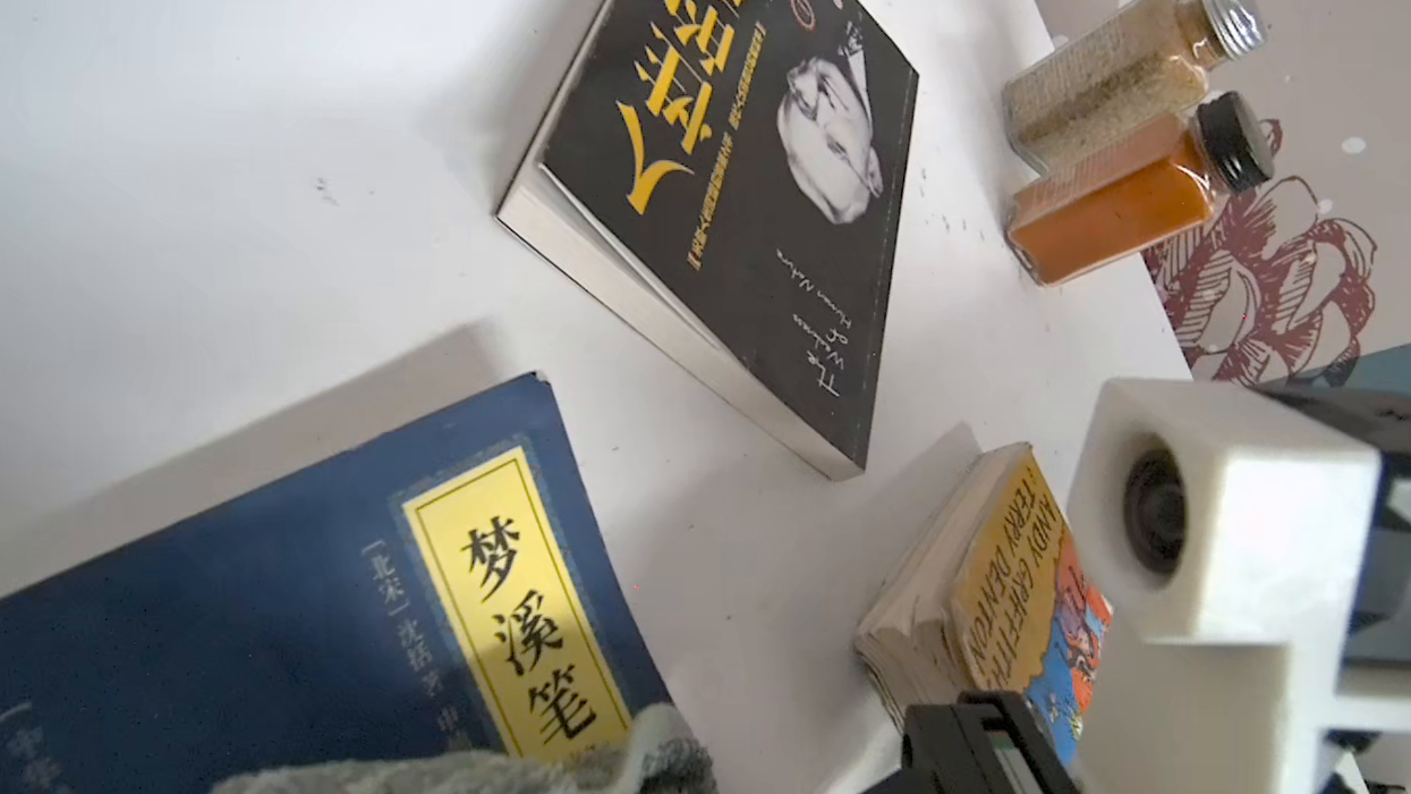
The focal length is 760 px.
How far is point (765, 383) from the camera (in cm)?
24.0
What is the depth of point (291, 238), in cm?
17.6
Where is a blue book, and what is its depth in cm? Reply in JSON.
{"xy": [388, 609], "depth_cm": 15.4}
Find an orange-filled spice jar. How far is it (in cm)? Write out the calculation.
Position in the image: (1142, 188)
Opposite edges: (1115, 143), (1162, 237)
Apparent span = √((1162 - 1115)² + (237 - 143)²) = 105 px
Actual span ≈ 4.8 cm
Depth = focal length · actual span / apparent span = 760 · 4.8 / 105 = 34.7 cm
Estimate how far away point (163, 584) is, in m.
0.136
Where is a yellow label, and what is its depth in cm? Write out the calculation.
Position in the image: (501, 576)
Opposite edges: (456, 637), (576, 589)
Apparent span = √((576 - 456)² + (637 - 589)²) = 129 px
Actual span ≈ 2.9 cm
Depth = focal length · actual span / apparent span = 760 · 2.9 / 129 = 17.1 cm
